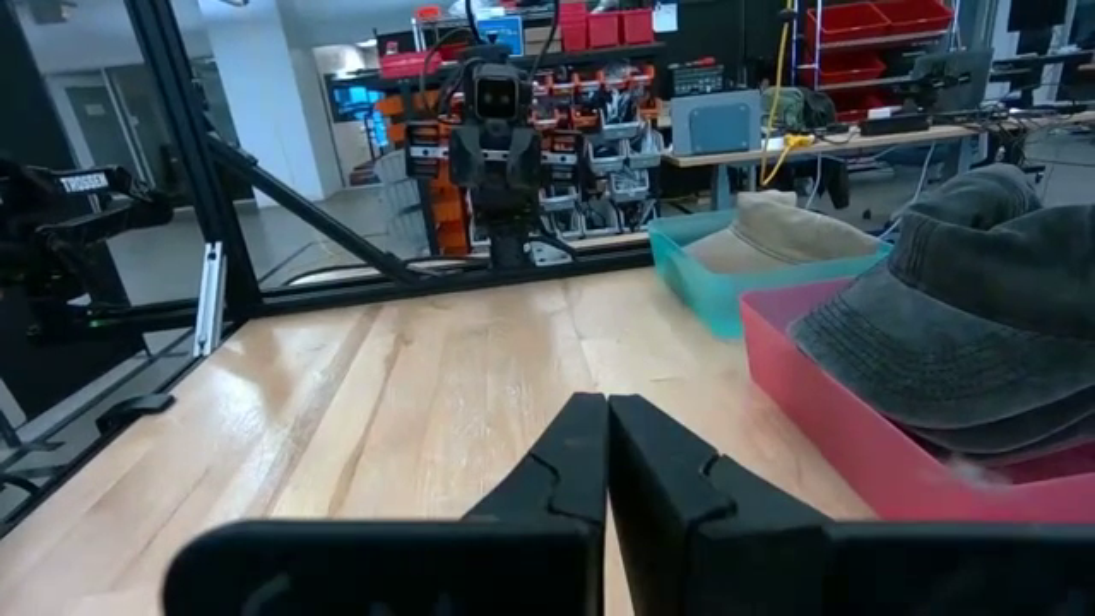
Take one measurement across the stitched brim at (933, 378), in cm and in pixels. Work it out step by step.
Actual span ≈ 6.9 cm
Opposite edges: (915, 426), (959, 310)
Span in pixels = √((959 - 915)² + (426 - 310)²) = 124 px
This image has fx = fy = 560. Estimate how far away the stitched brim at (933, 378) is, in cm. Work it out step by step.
Depth = focal length × actual span / span in pixels = 560 × 6.9 / 124 = 31.2 cm
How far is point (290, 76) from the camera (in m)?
3.94
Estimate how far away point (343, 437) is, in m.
0.45
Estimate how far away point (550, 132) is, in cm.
59.3
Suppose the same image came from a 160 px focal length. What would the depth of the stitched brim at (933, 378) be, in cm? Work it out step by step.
Depth = focal length × actual span / span in pixels = 160 × 6.9 / 124 = 8.9 cm
